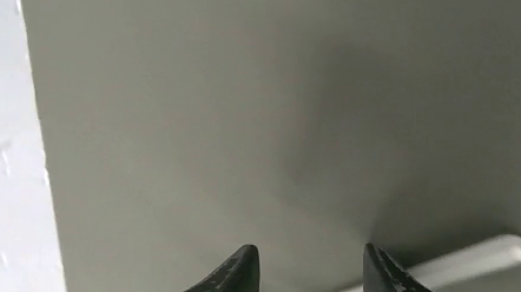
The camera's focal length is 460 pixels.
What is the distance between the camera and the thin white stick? roughly 5 inches
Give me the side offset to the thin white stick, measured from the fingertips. 2 inches right
